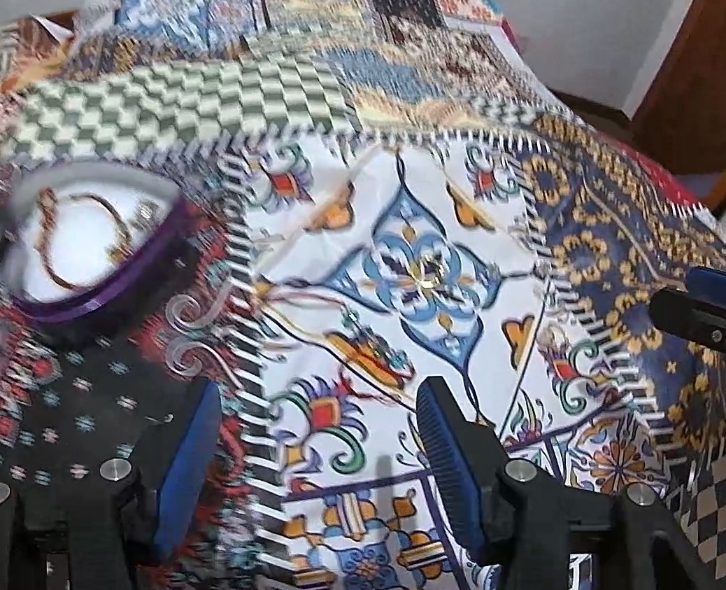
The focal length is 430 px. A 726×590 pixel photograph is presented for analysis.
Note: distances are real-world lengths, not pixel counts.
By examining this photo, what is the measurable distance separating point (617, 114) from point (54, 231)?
2.54 m

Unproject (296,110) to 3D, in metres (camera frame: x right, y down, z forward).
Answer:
(-0.042, -0.120, 0.261)

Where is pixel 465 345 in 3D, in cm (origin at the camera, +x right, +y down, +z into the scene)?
(5.2, 2.6, 21.5)

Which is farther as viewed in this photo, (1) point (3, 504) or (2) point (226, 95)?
(2) point (226, 95)

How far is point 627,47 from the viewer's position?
158.1 cm

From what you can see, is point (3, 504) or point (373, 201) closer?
point (3, 504)

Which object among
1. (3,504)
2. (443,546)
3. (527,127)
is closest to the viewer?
(3,504)

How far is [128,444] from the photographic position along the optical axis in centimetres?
14.1

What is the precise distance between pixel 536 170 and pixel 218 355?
261 mm

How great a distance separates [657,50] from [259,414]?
2.47 meters

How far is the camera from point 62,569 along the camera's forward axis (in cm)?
10.3

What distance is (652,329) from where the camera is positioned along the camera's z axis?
0.21 metres

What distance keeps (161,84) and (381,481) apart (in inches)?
12.06

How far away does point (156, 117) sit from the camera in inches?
9.78

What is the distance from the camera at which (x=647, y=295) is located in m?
0.22

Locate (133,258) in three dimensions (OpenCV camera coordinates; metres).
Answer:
(-0.099, -0.015, 0.167)

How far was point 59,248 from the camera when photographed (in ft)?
0.55

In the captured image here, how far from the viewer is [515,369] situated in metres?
0.21

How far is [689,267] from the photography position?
8.81 inches

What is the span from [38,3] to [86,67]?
4.089 ft

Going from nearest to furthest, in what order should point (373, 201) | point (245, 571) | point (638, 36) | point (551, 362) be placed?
1. point (245, 571)
2. point (551, 362)
3. point (373, 201)
4. point (638, 36)

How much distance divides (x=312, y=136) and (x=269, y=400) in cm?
16.2

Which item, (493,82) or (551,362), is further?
(493,82)
